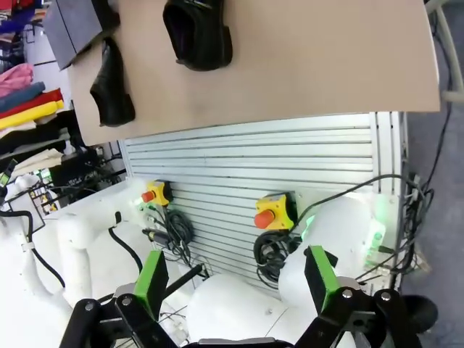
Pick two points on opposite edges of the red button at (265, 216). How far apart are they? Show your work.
Physical size ≈ 4.9 cm
Endpoints: (256, 226), (271, 211)
Size in pixels = √((271 − 256)² + (226 − 211)²) = 21 px
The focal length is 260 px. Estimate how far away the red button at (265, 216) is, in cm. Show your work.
Distance from the camera = focal length × physical size / size in pixels = 260 × 4.9 / 21 = 60.7 cm
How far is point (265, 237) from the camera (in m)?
0.716
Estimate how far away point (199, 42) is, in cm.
38.0
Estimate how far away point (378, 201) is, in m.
0.490
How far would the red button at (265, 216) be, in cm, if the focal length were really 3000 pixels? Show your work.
Distance from the camera = focal length × physical size / size in pixels = 3000 × 4.9 / 21 = 700.0 cm
